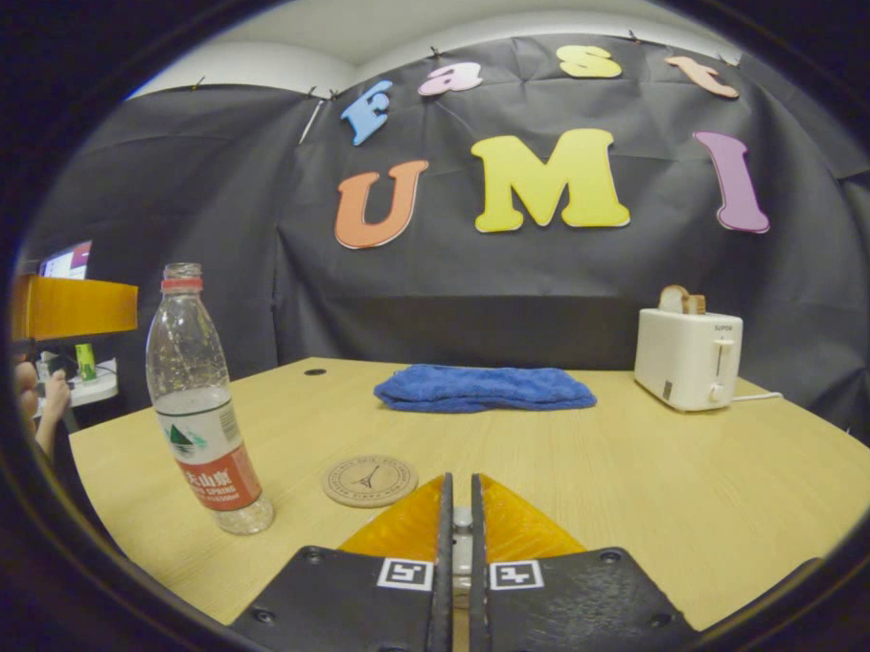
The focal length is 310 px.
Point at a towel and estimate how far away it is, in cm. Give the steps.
Location: (428, 387)
Edge pixels: (376, 386), (590, 393)
Apparent span = √((590 − 376)² + (393 − 386)²) = 214 px
True span ≈ 34.8 cm
Depth = focal length × true span / apparent span = 310 × 34.8 / 214 = 50.4 cm
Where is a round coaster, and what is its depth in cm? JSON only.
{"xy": [369, 480], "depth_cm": 25.6}
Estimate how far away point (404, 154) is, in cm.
74.2
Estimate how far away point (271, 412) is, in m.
0.42
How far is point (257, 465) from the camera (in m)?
0.26
